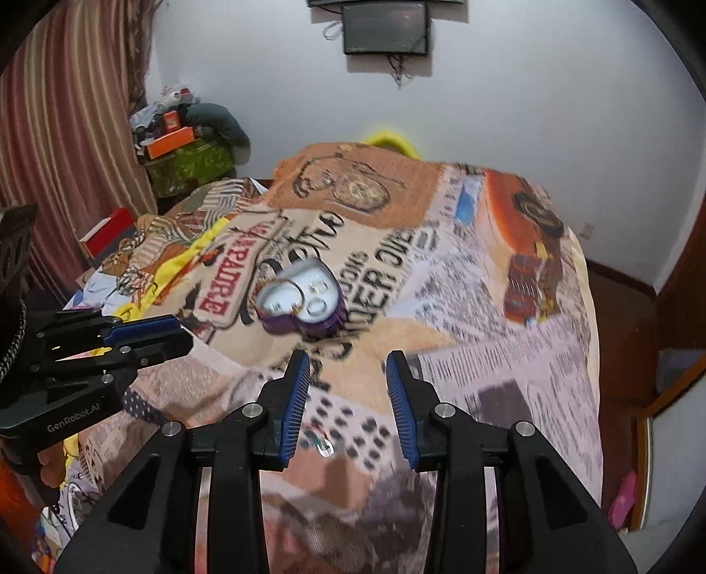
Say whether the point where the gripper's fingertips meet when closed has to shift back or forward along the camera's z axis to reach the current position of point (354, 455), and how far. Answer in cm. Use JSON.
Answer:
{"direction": "forward", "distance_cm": 5.3}

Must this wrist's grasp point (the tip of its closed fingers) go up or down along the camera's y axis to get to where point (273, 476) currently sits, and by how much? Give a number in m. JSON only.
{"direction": "down", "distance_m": 0.100}

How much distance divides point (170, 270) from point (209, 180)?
49.17 inches

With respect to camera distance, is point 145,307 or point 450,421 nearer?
point 450,421

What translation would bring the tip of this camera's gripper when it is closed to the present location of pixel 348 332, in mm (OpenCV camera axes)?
(3, 7, 163)

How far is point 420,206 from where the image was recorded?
23.19 inches

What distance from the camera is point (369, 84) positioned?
1.056 meters

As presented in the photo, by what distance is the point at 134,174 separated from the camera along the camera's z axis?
4.147 feet

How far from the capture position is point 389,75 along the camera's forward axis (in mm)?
990

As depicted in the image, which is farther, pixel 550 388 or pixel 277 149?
pixel 277 149

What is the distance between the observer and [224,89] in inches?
49.14

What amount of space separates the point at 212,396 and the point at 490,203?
0.667m

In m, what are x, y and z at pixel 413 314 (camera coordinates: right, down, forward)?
(0.074, 0.024, 0.286)

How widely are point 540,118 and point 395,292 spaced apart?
1.290 metres

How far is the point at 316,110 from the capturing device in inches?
48.82

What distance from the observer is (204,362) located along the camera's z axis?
0.272 meters

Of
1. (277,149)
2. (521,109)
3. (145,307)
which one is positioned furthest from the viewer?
(277,149)

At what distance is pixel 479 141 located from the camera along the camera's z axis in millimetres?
1067

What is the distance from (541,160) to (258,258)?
4.580 ft

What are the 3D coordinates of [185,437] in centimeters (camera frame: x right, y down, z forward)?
(-4.7, 4.3, 6.2)

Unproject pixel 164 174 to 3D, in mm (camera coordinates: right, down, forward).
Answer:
(-1109, -724, 1301)

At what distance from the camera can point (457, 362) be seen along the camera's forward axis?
0.255 metres

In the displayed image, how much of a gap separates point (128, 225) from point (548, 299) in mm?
1474

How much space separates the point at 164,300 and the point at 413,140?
4.278 ft

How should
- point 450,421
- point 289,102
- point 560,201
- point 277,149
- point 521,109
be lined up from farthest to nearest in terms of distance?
point 277,149 > point 289,102 > point 560,201 > point 521,109 > point 450,421

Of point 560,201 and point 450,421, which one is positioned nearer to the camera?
point 450,421

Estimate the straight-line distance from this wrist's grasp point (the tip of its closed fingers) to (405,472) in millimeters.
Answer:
117
